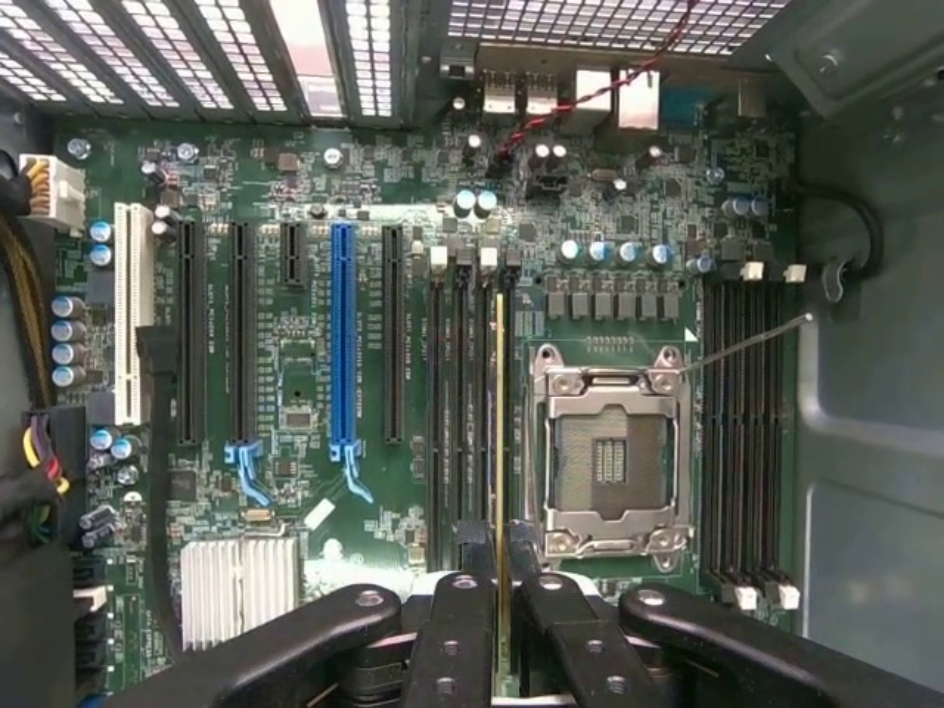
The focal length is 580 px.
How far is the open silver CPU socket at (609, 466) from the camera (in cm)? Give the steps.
Real size ≈ 8.4 cm
Edge pixels: (609, 368), (609, 556)
Size in the image = 556 − 368 = 188 px
Depth = focal length × real size / size in the image = 580 × 8.4 / 188 = 25.9 cm
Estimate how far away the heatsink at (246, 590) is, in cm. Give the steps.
Real size ≈ 4.7 cm
Edge pixels: (180, 593), (299, 588)
Size in the image = √((299 − 180)² + (593 − 588)²) = 119 px
Depth = focal length × real size / size in the image = 580 × 4.7 / 119 = 22.9 cm
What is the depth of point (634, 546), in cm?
26.0
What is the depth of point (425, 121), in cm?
25.1
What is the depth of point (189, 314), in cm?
23.5
